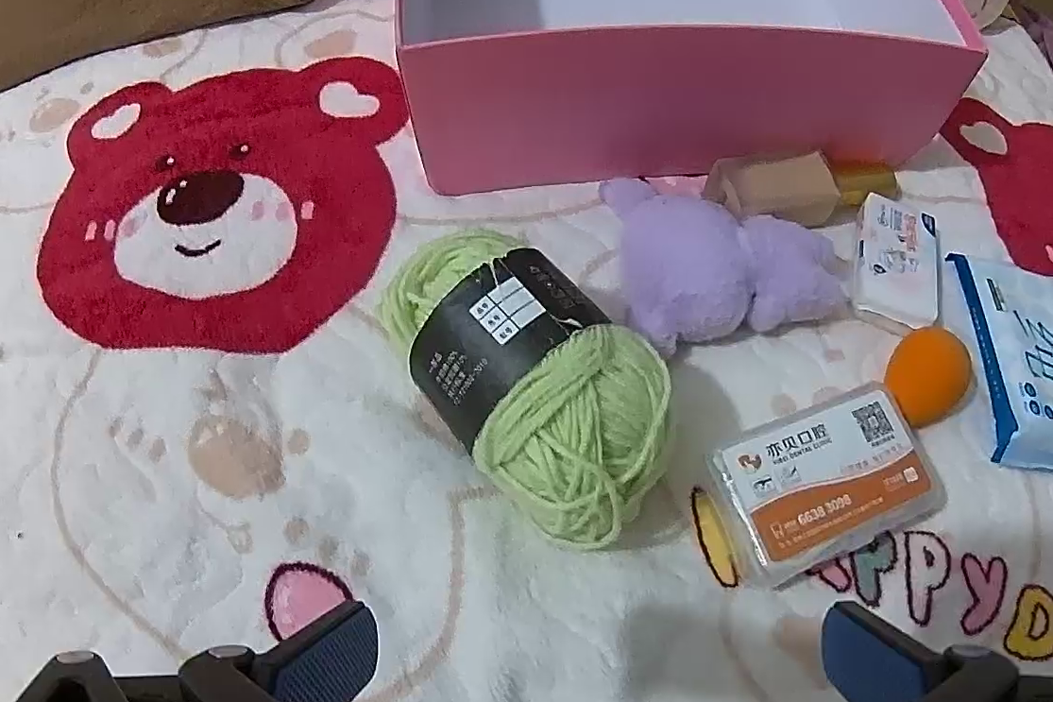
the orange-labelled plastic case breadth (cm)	5.7
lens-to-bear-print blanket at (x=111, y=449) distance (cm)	27.3
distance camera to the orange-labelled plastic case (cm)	26.3
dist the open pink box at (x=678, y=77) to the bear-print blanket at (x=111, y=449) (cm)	31.0
